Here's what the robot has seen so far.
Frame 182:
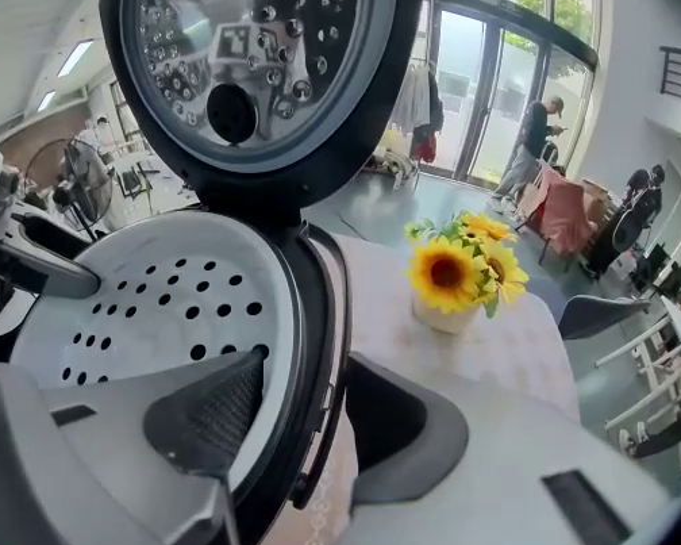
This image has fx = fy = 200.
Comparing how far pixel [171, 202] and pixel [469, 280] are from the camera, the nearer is pixel [469, 280].
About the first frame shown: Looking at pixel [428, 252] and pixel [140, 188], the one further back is pixel [140, 188].
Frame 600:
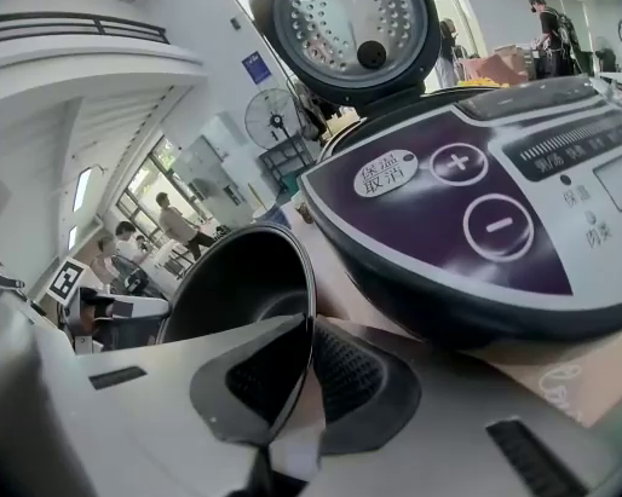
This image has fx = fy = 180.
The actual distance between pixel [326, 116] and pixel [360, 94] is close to 255 cm.
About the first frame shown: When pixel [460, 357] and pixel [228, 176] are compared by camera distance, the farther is pixel [460, 357].
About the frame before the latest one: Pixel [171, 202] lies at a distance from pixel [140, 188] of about 127 cm.
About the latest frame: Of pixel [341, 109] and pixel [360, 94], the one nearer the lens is pixel [360, 94].
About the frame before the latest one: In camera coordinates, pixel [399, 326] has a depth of 31 cm.
